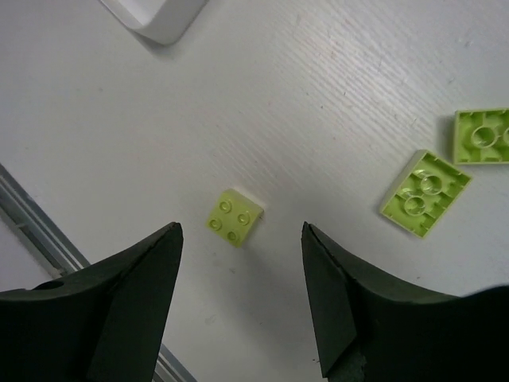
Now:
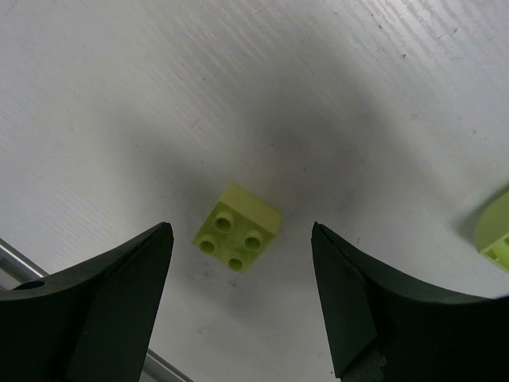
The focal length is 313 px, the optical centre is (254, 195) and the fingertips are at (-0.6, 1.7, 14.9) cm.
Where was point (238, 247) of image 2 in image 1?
[233, 226]
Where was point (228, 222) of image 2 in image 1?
[228, 205]
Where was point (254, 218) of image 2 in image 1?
[243, 205]
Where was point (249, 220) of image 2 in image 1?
[240, 205]
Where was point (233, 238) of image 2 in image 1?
[230, 218]
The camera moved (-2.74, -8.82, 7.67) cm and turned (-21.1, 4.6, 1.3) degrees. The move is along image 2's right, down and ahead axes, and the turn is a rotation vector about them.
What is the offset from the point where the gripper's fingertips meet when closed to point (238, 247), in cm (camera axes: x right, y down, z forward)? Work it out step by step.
Same point in image 1: (233, 226)
Lens distortion: small
With the camera's turn undone = (233, 226) rotated by (21.1, -4.6, -1.3) degrees = (206, 109)
Disparity in y = 109 - 247 = -138 px
Pixels from centre = 109 - 195 = -86 px
Depth = (focal length * move down - pixels from centre * move ahead) / disparity = (313 * (-8.82) - (-86) * 7.67) / (-138) = (-2760.66 - (-659.62)) / (-138) = -2101.04 / (-138) = 15.2 cm
Right of the camera = (x - centre x) * depth / focal length = (238 - 254) * 15.2 / 313 = -0.8 cm
Down from the camera = (y - centre y) * depth / focal length = (247 - 195) * 15.2 / 313 = 2.5 cm
From the fingertips = (right, down, depth) - fingertips = (-0.8, 2.5, 15.2) - (-0.6, 1.7, 14.9) = (-0.2, 0.8, 0.3) cm
Between the fingers? yes
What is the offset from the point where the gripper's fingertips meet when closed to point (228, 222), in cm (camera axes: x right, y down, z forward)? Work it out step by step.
Same point in image 1: (228, 205)
Lens distortion: small
With the camera's turn undone = (228, 205) rotated by (21.1, -4.6, -1.3) degrees = (199, 86)
Disparity in y = 86 - 222 = -136 px
Pixels from centre = 86 - 195 = -109 px
Depth = (focal length * move down - pixels from centre * move ahead) / disparity = (313 * (-8.82) - (-109) * 7.67) / (-136) = (-2760.66 - (-836.03)) / (-136) = -1924.63 / (-136) = 14.2 cm
Right of the camera = (x - centre x) * depth / focal length = (228 - 254) * 14.2 / 313 = -1.2 cm
Down from the camera = (y - centre y) * depth / focal length = (222 - 195) * 14.2 / 313 = 1.2 cm
From the fingertips = (right, down, depth) - fingertips = (-1.2, 1.2, 14.2) - (-0.6, 1.7, 14.9) = (-0.6, -0.5, -0.7) cm
Between the fingers? yes
